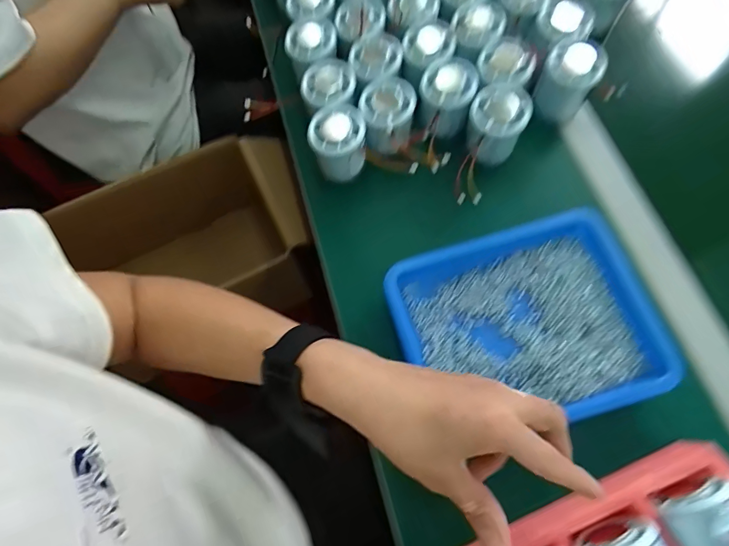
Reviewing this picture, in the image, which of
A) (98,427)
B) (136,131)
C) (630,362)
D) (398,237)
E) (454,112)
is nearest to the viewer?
(98,427)

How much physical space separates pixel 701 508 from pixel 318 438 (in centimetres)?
26.5

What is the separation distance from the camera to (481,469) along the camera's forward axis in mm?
289

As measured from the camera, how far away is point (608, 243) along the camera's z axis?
39.7 centimetres

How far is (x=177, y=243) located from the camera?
28.02 inches

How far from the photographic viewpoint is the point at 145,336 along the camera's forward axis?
0.333m

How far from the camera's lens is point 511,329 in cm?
38.5

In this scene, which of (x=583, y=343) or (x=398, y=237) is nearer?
(x=583, y=343)

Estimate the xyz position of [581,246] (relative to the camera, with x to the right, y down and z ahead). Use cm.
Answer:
(21.1, -2.6, 39.7)

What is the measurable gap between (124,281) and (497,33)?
1.456 ft

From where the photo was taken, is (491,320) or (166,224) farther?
(166,224)

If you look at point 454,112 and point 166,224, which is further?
point 166,224

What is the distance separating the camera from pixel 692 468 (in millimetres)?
303

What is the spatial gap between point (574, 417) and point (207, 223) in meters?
0.613

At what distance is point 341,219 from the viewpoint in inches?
18.38

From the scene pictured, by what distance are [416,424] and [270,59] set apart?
0.459m

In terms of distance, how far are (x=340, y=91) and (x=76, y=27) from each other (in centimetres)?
33.1

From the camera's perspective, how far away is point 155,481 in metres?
0.244

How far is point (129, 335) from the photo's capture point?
0.339m

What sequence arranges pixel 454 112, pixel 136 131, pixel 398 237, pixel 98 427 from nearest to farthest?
pixel 98 427 < pixel 454 112 < pixel 398 237 < pixel 136 131

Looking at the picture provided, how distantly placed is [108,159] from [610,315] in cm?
72.0

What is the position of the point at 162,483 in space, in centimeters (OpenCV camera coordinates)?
(-12.3, 12.8, 24.9)

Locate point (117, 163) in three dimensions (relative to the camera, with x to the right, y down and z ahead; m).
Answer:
(-0.396, -0.176, 0.658)
